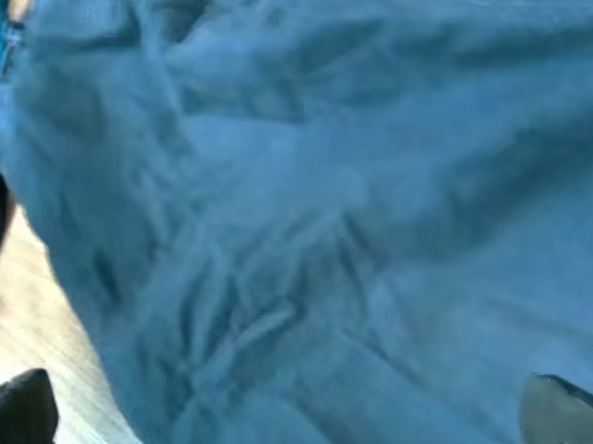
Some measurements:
Distance the end effector must still advance to draw even with the cloth at (391, 169), in inches?
approx. 5.1 inches

Is the cloth at (391, 169) left or right of the gripper, and by how much, in inches?
right: 1.5 inches

What vertical jog, in the end effector's frame, puts the fingertips in line with the cloth at (391, 169), in inches?
up: 0.1 inches

